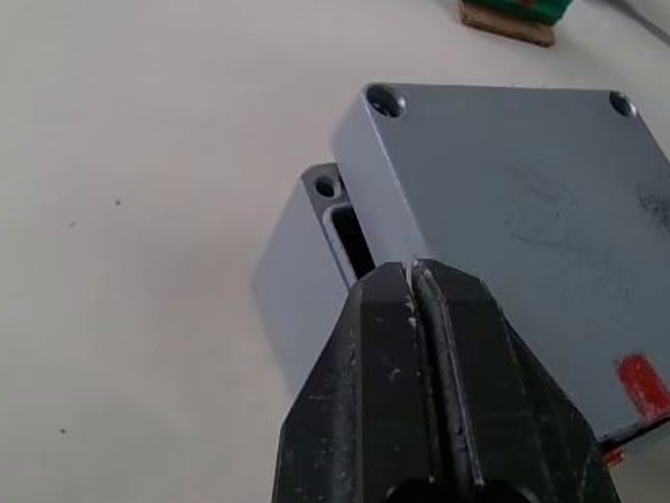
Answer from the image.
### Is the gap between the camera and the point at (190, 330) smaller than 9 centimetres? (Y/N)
N.

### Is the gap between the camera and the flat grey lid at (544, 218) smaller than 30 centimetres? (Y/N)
Y.

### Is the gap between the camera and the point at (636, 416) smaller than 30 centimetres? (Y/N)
Y.

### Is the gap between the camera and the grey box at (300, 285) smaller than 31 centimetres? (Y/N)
Y.

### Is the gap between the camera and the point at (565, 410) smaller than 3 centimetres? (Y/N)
N.

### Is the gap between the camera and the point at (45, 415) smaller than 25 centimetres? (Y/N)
Y.

